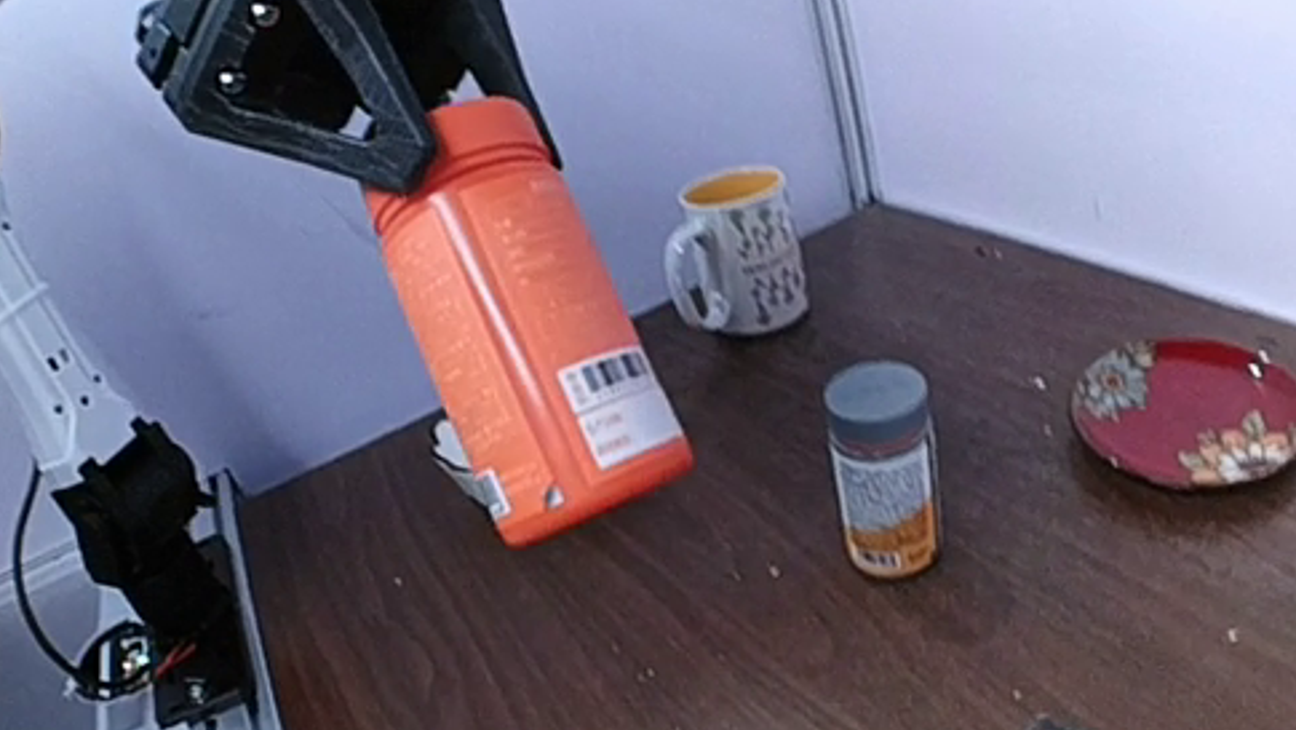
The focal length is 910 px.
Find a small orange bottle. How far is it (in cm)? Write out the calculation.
Pixel: (562, 415)
Edge pixels: (438, 145), (604, 510)
Size in the image = sqrt((604 - 438)**2 + (510 - 145)**2) = 401 px
Physical size ~ 9.5 cm
Distance = focal length * physical size / size in the image = 910 * 9.5 / 401 = 21.6 cm
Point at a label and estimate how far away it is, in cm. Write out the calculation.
Pixel: (615, 394)
Edge pixels: (598, 356), (640, 452)
Size in the image = sqrt((640 - 598)**2 + (452 - 356)**2) = 105 px
Physical size ~ 2.4 cm
Distance = focal length * physical size / size in the image = 910 * 2.4 / 105 = 20.8 cm
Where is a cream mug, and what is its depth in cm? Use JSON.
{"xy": [733, 255], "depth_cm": 70.5}
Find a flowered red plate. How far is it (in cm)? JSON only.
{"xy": [1179, 413], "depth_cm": 49.2}
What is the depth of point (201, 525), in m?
0.684
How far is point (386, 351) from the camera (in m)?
0.800
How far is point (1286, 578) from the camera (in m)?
0.362
